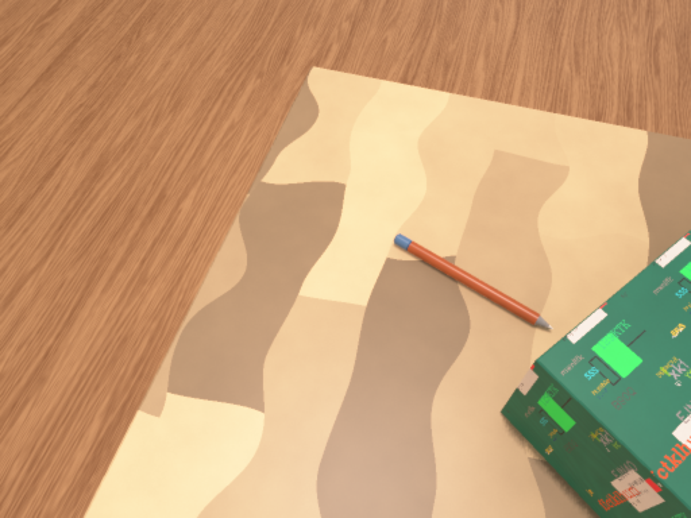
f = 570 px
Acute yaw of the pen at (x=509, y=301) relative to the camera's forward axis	54 degrees
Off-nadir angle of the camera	34 degrees
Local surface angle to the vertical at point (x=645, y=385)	90 degrees
